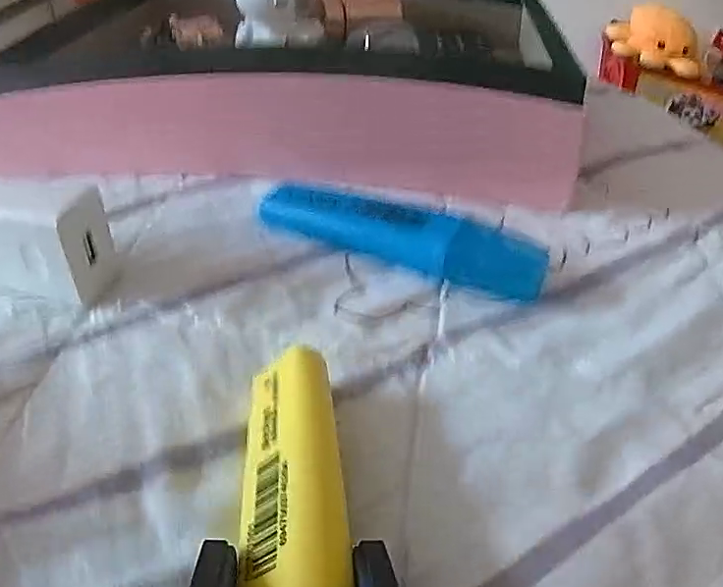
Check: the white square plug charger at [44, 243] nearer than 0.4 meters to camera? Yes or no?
yes
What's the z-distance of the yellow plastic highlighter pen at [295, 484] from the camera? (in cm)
11.2 centimeters
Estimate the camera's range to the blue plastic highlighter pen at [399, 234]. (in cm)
19.0 centimeters
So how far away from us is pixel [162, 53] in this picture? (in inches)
8.5 inches
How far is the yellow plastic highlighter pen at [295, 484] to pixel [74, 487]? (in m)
0.057 meters
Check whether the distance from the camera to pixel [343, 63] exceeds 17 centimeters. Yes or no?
yes
